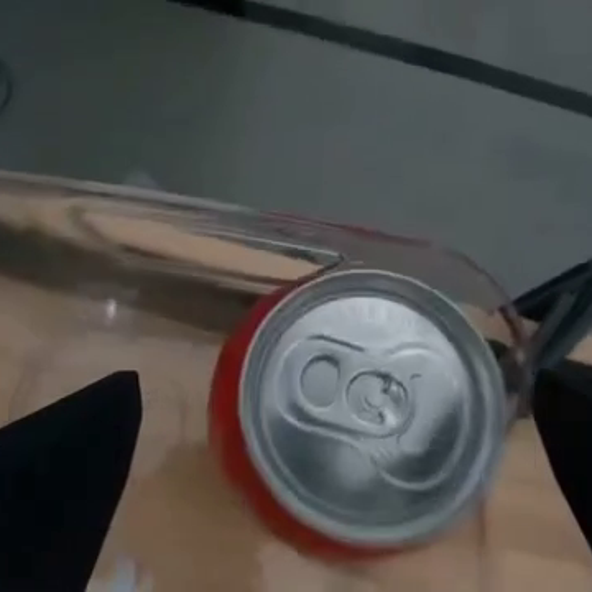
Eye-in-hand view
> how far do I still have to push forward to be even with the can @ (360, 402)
0.9 centimeters
